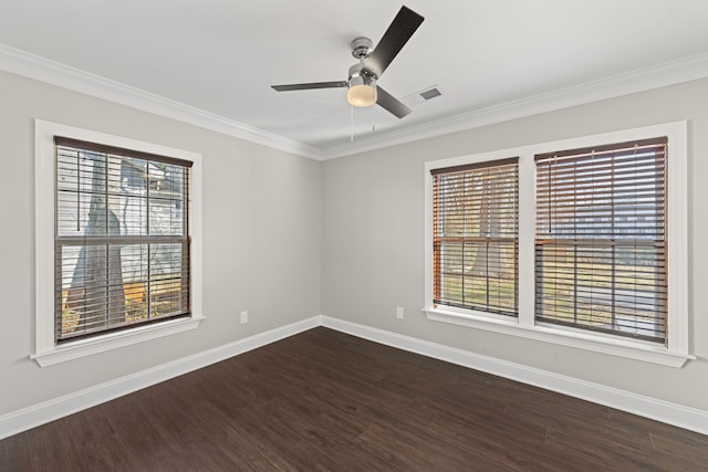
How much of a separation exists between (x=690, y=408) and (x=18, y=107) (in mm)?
5075

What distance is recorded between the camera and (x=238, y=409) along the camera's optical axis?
2320 millimetres

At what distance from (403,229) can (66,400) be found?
129 inches

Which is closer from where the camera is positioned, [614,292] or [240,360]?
[614,292]

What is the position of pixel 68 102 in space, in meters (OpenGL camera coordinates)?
(-2.14, 1.00, -2.25)

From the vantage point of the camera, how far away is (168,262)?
2859mm

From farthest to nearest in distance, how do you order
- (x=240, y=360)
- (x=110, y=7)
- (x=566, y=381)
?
1. (x=240, y=360)
2. (x=566, y=381)
3. (x=110, y=7)

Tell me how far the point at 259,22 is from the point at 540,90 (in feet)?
7.35

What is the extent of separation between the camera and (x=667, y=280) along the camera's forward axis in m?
2.16

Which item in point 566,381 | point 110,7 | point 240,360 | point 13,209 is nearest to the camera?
point 110,7

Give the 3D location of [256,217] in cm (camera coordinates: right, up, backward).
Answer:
(-116, 22, -355)

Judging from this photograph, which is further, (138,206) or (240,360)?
(240,360)

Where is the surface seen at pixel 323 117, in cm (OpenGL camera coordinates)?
(-31, 122, -310)

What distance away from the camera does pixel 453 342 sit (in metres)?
3.17

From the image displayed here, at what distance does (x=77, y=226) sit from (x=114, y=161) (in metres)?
0.59

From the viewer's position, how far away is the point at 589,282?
8.17 feet

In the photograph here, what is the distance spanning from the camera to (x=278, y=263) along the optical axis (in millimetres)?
3824

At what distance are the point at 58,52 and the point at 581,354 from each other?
4.46 m

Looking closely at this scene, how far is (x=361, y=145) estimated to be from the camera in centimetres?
388

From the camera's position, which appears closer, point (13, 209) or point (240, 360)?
point (13, 209)

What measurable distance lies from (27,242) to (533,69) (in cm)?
381

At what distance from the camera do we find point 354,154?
3988 mm

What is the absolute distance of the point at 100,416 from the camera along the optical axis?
2219 mm
